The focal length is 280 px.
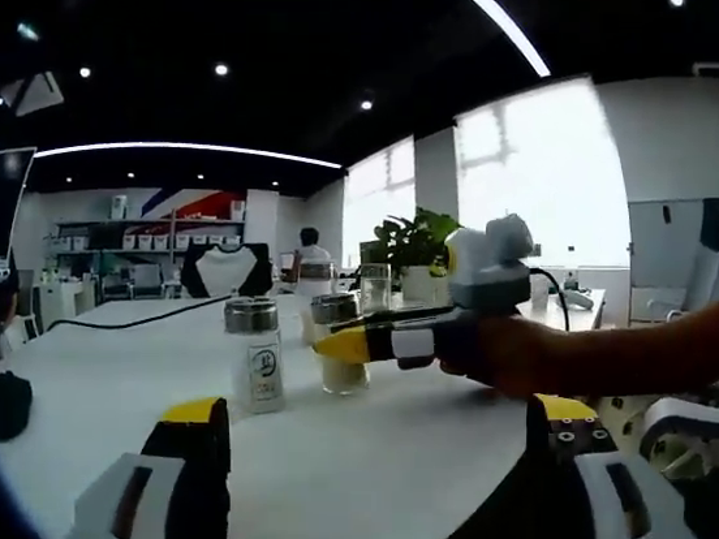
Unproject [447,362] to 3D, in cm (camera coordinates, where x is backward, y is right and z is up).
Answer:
(-20.3, 7.0, -7.5)

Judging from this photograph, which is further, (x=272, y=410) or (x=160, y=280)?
(x=160, y=280)

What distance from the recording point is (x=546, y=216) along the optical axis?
1941mm

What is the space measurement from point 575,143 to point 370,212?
292.6cm

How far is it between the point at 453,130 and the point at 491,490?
3274 mm

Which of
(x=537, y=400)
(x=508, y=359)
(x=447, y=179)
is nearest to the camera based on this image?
(x=537, y=400)

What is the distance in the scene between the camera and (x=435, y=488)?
103 mm

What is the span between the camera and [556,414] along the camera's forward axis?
0.075 metres

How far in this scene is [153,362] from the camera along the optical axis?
0.856 ft

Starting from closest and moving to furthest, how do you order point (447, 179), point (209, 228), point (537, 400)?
point (537, 400) < point (447, 179) < point (209, 228)

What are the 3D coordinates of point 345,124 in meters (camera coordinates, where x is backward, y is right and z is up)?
(-3.471, -0.221, 2.043)

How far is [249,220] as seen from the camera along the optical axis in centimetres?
493.0

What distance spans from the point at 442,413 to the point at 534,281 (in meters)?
0.746

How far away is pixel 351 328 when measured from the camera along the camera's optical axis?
0.211 metres

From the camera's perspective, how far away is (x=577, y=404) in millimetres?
78

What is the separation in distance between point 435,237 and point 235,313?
2.959 ft

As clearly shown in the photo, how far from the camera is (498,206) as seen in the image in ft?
7.697

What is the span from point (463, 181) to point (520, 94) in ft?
3.923

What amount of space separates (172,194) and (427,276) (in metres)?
5.220

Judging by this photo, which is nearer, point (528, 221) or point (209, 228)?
point (528, 221)

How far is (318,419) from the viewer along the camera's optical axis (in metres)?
0.184

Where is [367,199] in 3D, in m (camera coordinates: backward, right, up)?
(-4.069, 0.120, 1.059)

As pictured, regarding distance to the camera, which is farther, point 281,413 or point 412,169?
point 412,169
